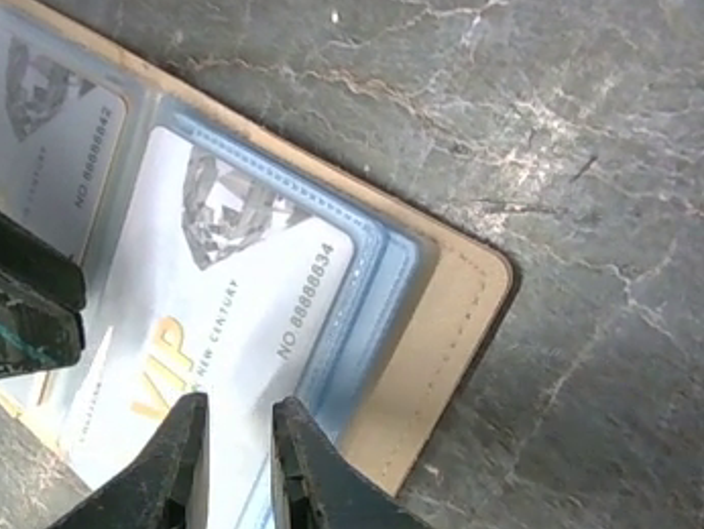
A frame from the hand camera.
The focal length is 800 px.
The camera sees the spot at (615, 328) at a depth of 13.4 cm.
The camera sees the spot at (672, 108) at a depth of 12.8 cm.
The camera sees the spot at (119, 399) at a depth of 18.7 cm.
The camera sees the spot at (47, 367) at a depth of 16.2 cm.
